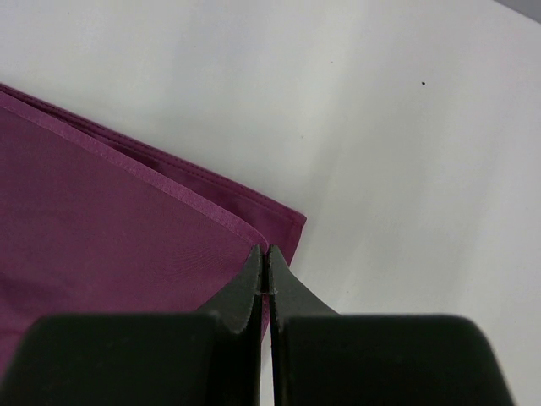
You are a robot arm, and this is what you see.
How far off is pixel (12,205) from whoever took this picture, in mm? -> ~201 mm.
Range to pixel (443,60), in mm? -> ~244 mm.
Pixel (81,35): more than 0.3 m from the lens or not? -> No.
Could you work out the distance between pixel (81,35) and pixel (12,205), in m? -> ~0.114 m.
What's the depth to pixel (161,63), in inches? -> ~8.4 in.
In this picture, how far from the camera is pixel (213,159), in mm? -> ~220 mm.
